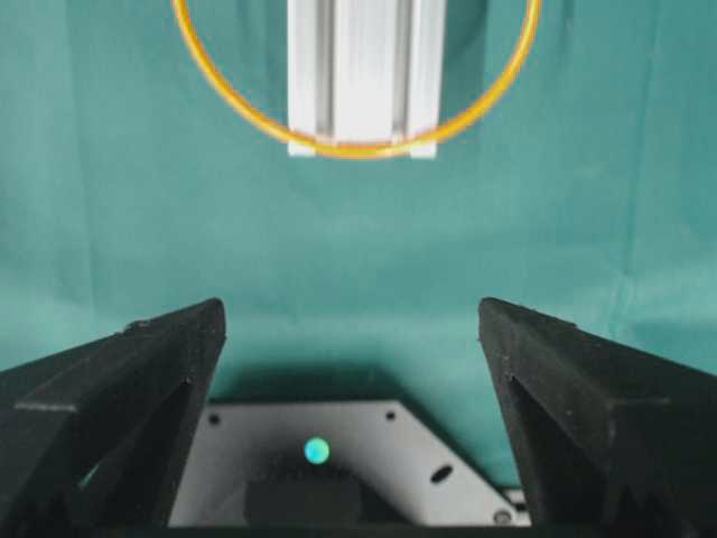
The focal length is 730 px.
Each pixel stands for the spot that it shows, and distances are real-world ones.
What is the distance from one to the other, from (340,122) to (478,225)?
0.089 metres

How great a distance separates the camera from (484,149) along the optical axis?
0.330 metres

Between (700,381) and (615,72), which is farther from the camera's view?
(615,72)

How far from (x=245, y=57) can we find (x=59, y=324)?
0.513 ft

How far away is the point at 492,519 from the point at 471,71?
0.744 ft

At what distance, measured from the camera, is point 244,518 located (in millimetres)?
349

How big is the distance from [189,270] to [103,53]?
0.103m

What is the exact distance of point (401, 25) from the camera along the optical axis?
11.00 inches

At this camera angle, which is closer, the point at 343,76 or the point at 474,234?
the point at 343,76

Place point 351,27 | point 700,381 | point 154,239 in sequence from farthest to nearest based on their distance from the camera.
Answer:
point 154,239
point 351,27
point 700,381

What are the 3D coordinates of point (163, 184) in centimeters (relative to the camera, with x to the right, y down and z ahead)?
(-8.6, -4.3, 32.9)

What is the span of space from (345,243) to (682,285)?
0.549 feet

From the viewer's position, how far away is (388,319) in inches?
14.15

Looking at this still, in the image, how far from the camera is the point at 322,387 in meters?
0.372

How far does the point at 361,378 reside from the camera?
0.371m

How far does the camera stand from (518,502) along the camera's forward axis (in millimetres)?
389

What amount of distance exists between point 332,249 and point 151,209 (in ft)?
0.279

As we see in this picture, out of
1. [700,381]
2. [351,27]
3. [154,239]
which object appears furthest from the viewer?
[154,239]

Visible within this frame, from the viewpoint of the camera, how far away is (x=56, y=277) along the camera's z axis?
0.343m

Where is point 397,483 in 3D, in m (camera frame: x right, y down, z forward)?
(0.022, 0.104, 0.372)

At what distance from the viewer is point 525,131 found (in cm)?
32.7

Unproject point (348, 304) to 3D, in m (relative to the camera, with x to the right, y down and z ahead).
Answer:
(-0.002, 0.012, 0.356)
